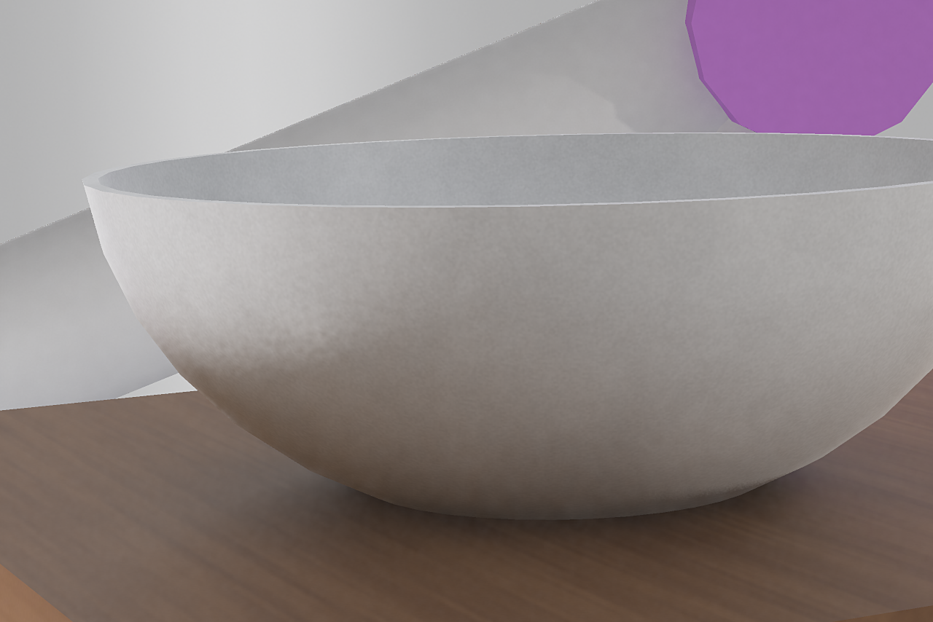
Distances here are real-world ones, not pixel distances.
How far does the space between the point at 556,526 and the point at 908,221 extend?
8.5 centimetres

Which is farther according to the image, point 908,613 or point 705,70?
point 705,70

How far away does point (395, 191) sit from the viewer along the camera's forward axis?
54.3 centimetres

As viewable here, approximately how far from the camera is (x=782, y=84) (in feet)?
3.094

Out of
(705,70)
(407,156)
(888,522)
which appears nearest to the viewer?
(888,522)

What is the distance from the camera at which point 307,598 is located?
38.1 cm

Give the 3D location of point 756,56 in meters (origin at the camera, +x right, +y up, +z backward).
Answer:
(0.115, 0.101, -0.941)

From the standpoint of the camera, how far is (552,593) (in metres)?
0.380

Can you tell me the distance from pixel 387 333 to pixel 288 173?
0.482 ft

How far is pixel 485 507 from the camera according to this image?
42.7 centimetres

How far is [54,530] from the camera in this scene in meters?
0.435

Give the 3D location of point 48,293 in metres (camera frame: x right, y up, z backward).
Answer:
(-0.170, 0.007, -0.966)

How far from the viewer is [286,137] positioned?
982mm

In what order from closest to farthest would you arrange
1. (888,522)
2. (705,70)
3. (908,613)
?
(908,613)
(888,522)
(705,70)

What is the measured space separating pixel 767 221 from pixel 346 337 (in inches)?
2.82

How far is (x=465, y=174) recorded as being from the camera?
548 millimetres

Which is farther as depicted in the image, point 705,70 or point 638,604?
point 705,70

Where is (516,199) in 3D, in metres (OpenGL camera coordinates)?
(0.012, 0.026, -0.549)

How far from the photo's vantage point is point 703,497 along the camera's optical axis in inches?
16.97

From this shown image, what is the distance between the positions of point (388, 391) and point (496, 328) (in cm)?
2.5

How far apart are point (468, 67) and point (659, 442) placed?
1.929 ft

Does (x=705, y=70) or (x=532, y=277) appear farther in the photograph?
(x=705, y=70)

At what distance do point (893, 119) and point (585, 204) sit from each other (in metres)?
0.594
